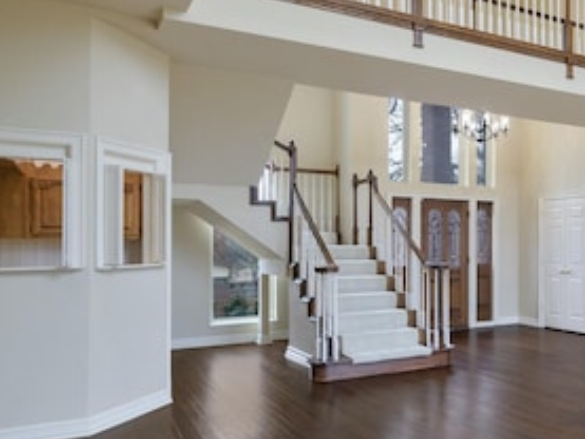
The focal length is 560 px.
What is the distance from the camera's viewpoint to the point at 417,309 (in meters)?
6.34

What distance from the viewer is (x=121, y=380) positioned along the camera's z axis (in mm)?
4502

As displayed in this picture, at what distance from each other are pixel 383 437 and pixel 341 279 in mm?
3022

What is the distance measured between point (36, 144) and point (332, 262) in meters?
2.64

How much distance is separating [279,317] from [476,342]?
273cm

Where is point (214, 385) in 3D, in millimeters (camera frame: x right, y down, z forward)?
(-659, 1566, 5543)

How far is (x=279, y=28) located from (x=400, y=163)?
4318 millimetres

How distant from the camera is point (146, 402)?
4.70 m

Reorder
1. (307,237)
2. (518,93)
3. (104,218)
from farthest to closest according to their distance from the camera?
(307,237) → (518,93) → (104,218)

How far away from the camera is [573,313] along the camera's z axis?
24.6 ft

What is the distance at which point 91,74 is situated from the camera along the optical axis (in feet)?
14.2

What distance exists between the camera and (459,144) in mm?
8588

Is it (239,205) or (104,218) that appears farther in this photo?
(239,205)

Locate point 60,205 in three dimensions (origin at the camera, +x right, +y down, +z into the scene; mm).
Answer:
(-1500, -89, 4300)

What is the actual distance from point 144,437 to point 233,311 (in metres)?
4.03

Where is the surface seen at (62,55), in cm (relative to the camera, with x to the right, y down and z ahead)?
(-148, -111, 430)

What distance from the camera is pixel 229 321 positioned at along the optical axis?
8.00m

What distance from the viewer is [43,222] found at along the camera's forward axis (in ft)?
14.2

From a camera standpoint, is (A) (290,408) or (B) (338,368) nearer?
(A) (290,408)

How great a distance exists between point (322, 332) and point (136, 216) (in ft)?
6.78

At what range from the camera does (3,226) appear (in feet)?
14.0

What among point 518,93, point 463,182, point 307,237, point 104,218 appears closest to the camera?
point 104,218

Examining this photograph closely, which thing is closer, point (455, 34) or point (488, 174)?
point (455, 34)
